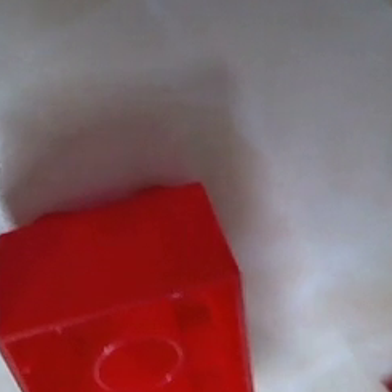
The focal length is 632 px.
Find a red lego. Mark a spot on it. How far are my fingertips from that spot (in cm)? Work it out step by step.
Where the fingertips would meet: pixel (182, 353), depth ≈ 9.4 cm
Red lego: pixel (133, 351), depth ≈ 8.6 cm
Forward = object depth - fingertip depth = 8.6 - 9.4 = -0.8 cm
Right of the fingertips ≈ -0.7 cm
Down from the fingertips ≈ -0.3 cm
Distance = sqrt(forward^2 + right^2 + down^2) = sqrt((-0.8)^2 + (-0.7)^2 + (-0.3)^2) = 1.1 cm
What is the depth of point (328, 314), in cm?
12.8
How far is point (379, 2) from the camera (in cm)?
9.0
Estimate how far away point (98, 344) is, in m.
0.083
